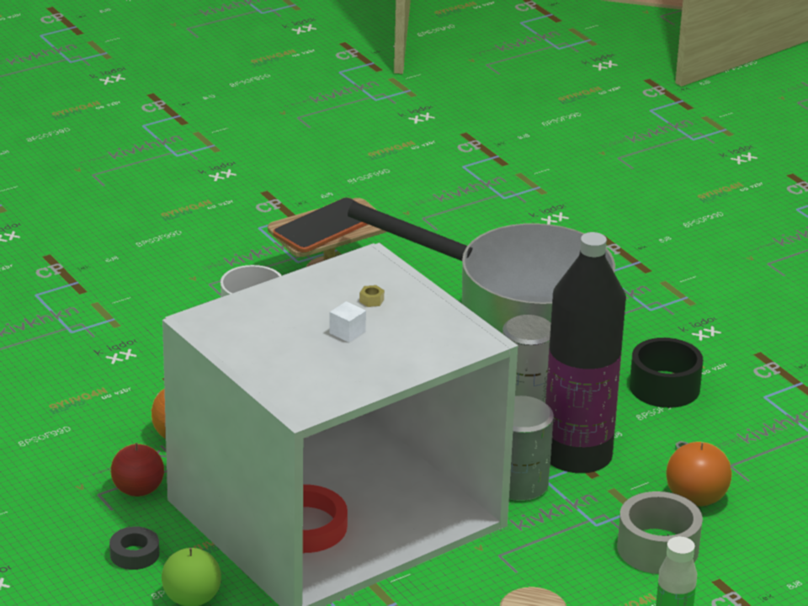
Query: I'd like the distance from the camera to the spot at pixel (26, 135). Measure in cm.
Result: About 387 centimeters.
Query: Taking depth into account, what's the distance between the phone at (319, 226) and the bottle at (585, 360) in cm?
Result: About 55 centimeters.
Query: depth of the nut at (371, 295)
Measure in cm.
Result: About 301 centimeters.
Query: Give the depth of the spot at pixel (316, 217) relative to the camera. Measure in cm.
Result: About 352 centimeters.
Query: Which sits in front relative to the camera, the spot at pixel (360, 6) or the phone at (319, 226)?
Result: The phone at (319, 226).
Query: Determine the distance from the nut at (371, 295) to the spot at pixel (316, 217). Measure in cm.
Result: About 53 centimeters.
